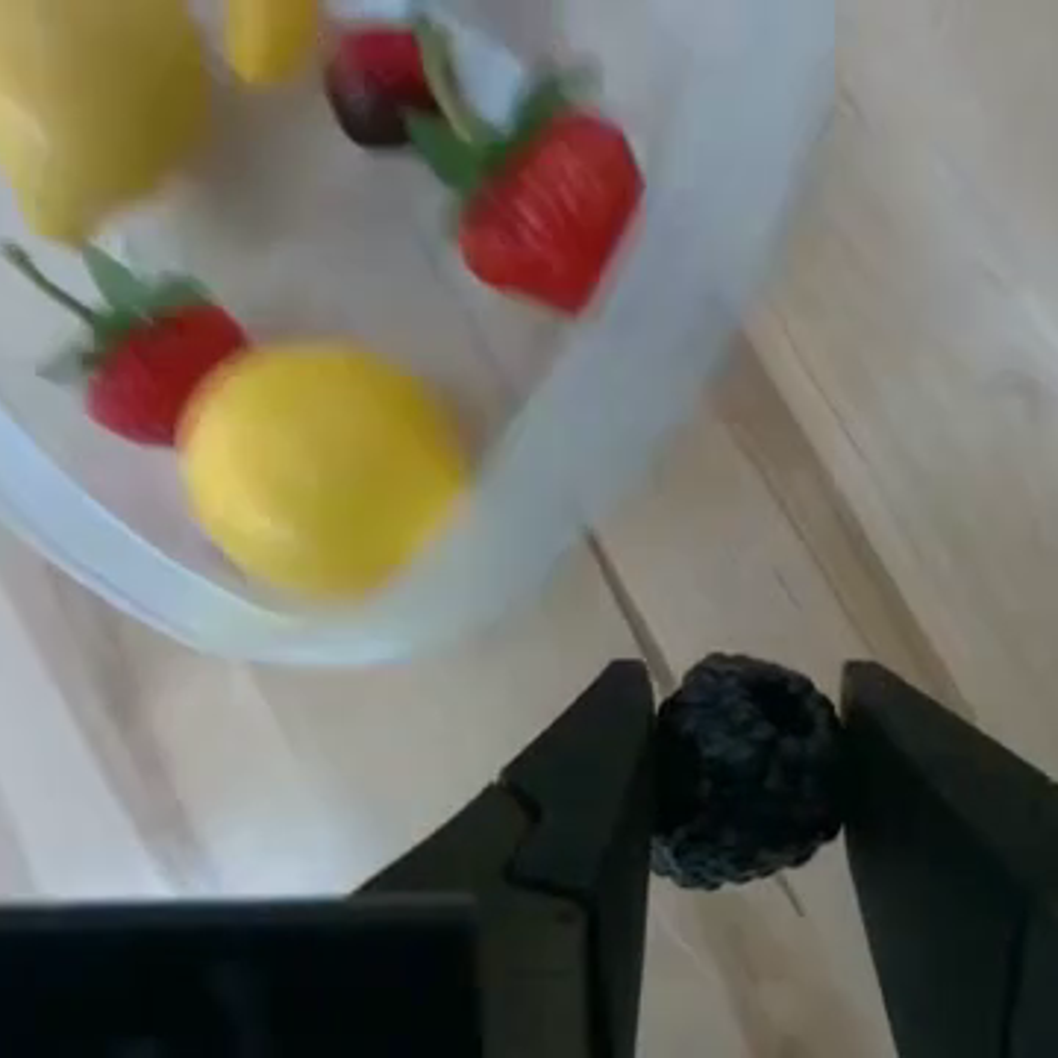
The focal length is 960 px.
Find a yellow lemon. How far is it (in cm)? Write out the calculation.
Position in the image: (324, 442)
Endpoints: (229, 363), (406, 560)
Size in pixels = sqrt((406 - 229)**2 + (560 - 363)**2) = 265 px
True size ~ 4.6 cm
Depth = focal length * true size / size in pixels = 960 * 4.6 / 265 = 16.7 cm
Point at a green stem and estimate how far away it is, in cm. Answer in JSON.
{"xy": [16, 254], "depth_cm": 21.1}
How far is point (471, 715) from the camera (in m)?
0.203
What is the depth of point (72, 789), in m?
0.241
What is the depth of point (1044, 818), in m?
0.068
